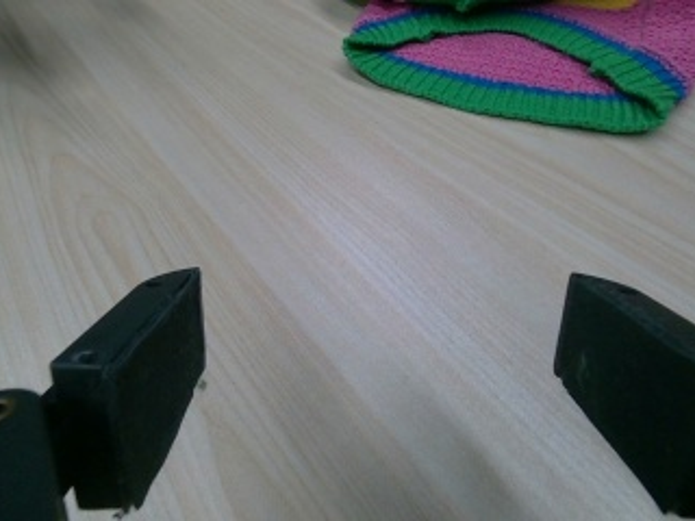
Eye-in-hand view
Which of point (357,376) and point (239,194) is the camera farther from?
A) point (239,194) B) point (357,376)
A
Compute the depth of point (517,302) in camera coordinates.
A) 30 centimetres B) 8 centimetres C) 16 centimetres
C
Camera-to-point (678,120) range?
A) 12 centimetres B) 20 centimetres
B
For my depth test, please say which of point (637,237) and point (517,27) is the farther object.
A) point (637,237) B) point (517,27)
B
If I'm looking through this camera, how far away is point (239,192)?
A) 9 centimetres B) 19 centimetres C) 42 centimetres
B
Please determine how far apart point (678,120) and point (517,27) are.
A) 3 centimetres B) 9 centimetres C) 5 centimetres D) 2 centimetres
B
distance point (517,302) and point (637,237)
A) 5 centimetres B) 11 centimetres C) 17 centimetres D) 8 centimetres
A
